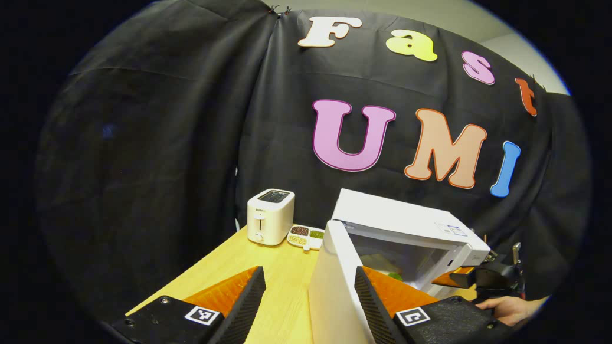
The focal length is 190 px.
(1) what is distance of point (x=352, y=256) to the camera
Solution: 219 mm
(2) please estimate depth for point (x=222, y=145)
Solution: 672 mm
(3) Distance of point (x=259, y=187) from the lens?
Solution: 787 mm
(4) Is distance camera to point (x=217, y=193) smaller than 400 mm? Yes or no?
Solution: no
